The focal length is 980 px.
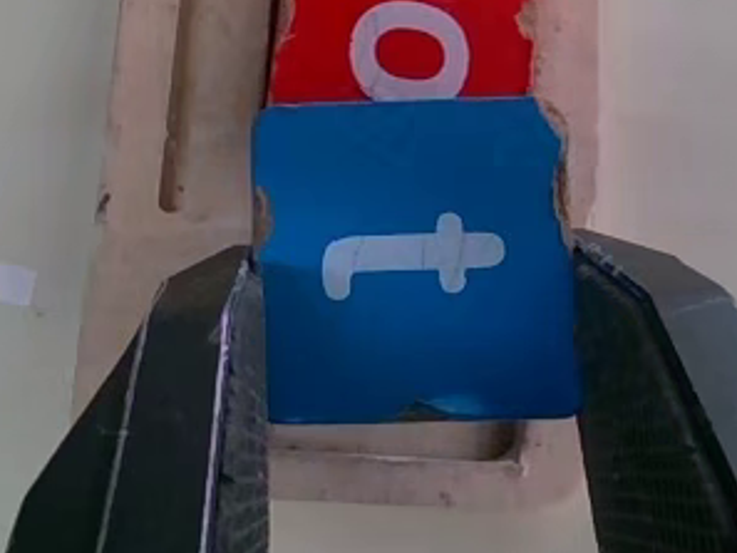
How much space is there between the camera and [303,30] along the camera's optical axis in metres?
0.111

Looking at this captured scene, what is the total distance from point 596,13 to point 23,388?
0.085 meters

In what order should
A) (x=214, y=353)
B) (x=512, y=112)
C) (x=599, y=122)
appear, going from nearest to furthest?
(x=214, y=353) < (x=512, y=112) < (x=599, y=122)

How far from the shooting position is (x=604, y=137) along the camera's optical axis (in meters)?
0.127

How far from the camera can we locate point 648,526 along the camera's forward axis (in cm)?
7.6

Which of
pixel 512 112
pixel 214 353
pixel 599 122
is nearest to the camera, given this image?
pixel 214 353

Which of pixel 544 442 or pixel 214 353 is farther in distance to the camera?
pixel 544 442

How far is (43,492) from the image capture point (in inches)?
2.55

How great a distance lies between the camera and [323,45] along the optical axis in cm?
11.1

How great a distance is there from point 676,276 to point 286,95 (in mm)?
48

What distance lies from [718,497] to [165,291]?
0.048m

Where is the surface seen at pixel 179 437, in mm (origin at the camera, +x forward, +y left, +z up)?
(67, 13, -11)

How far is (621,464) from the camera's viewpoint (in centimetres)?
8.3

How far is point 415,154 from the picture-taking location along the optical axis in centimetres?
9.5

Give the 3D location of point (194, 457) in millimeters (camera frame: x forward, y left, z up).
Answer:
(66, 12, -12)

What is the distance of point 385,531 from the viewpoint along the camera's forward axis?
0.374ft

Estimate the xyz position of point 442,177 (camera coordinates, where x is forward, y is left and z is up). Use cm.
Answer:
(9.4, -0.7, 1.0)

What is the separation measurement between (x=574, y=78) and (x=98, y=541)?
85 mm

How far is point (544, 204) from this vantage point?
3.69 inches

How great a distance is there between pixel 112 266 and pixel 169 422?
48 millimetres

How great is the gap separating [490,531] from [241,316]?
47mm

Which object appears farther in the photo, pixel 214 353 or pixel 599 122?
pixel 599 122
